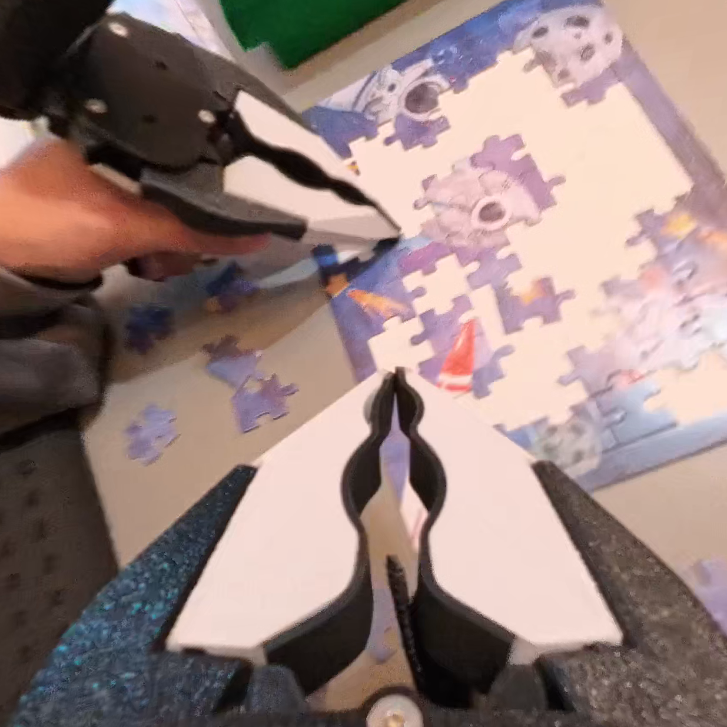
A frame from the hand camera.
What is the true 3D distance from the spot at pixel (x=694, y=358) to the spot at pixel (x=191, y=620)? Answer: The distance separating the spot at pixel (x=694, y=358) and the spot at pixel (x=191, y=620) is roughly 23.8cm.
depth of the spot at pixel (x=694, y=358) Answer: In this image, the depth of the spot at pixel (x=694, y=358) is roughly 21.3cm.
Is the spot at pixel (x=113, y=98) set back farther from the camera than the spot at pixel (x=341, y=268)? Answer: No.
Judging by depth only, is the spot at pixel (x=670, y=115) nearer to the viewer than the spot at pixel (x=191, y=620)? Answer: No.
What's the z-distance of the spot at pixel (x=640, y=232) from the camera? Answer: Judging by eye, the spot at pixel (x=640, y=232) is 24.3cm from the camera.
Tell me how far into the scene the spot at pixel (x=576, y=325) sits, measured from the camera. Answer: Along the camera's viewing axis, the spot at pixel (x=576, y=325) is 23.9cm out.
